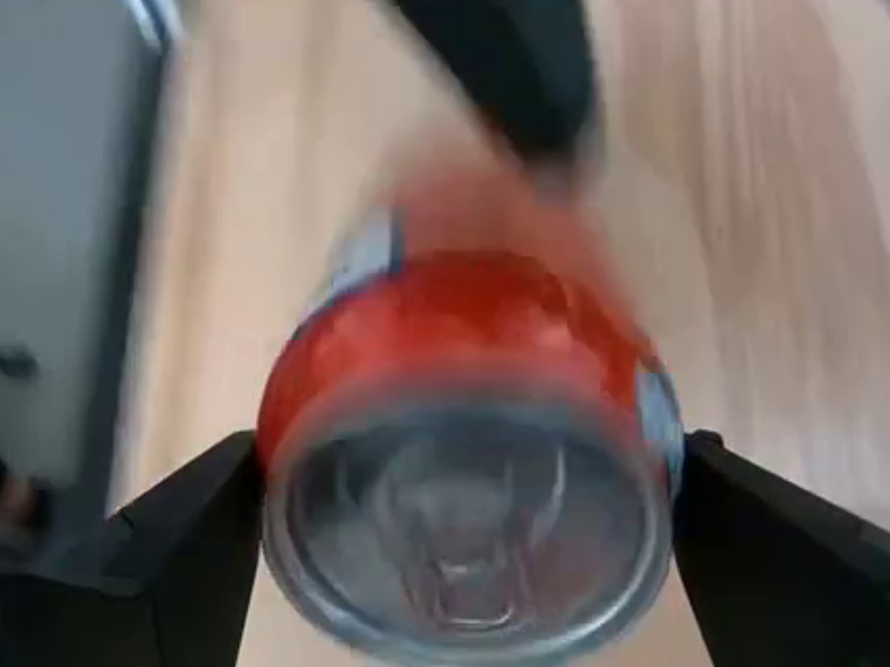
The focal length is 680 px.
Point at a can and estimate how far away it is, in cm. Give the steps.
Position in the image: (472, 428)
Edges: (259, 416), (678, 416)
Size in the image = 678 - 259 = 419 px
Real size ≈ 6.1 cm
Distance from the camera = focal length · real size / size in the image = 680 · 6.1 / 419 = 9.9 cm
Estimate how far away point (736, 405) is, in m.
0.18
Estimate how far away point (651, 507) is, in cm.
9.1
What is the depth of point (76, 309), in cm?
119.1
